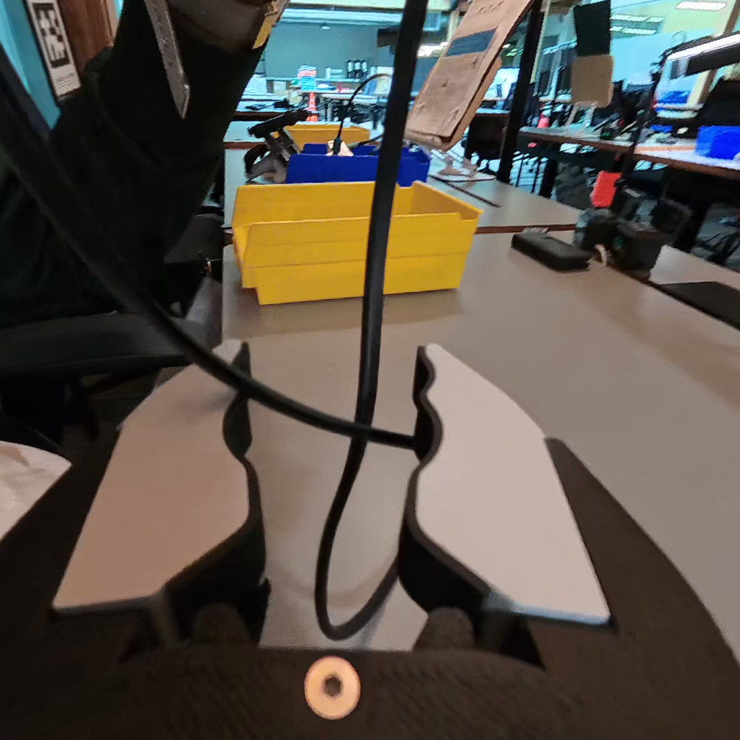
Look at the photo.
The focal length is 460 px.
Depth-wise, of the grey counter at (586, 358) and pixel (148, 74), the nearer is pixel (148, 74).
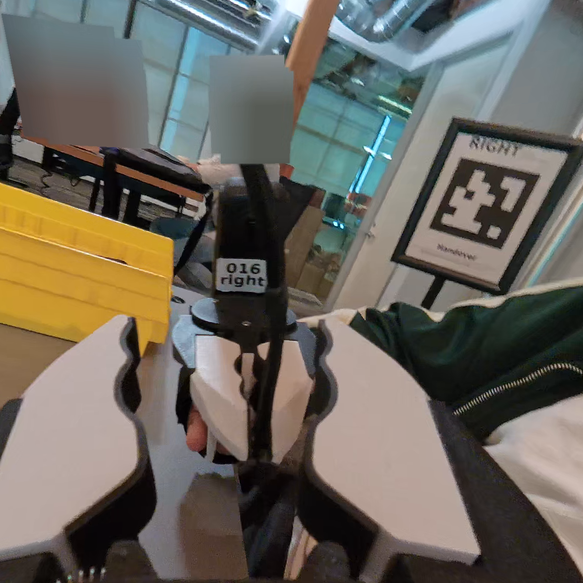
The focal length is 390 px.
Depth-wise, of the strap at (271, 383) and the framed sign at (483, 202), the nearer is the strap.
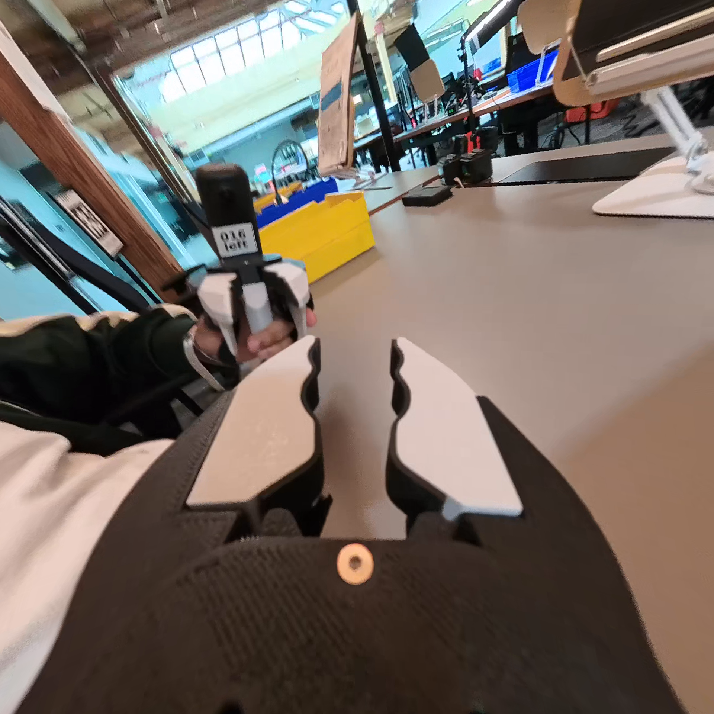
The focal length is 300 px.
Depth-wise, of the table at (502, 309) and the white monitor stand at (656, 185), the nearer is the table.
